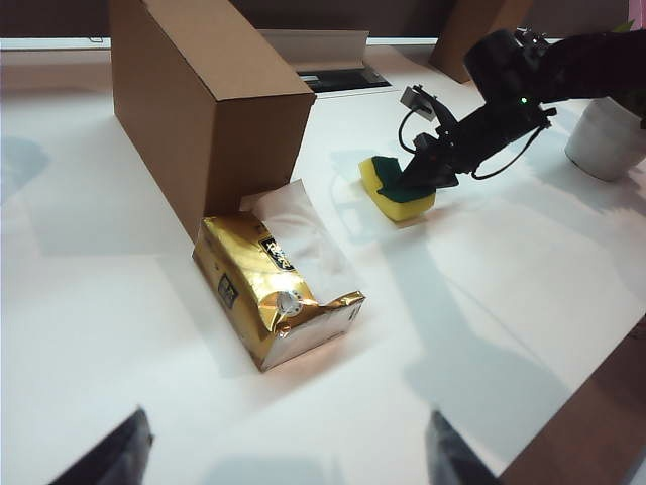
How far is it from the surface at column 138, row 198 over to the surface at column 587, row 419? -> Approx. 155.2 cm.
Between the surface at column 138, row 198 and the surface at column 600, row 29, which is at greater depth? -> The surface at column 600, row 29.
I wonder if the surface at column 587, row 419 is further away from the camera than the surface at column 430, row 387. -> Yes.
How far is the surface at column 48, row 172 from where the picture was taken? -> Approx. 46.6 cm.
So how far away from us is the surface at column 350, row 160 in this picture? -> Approx. 65.6 cm.
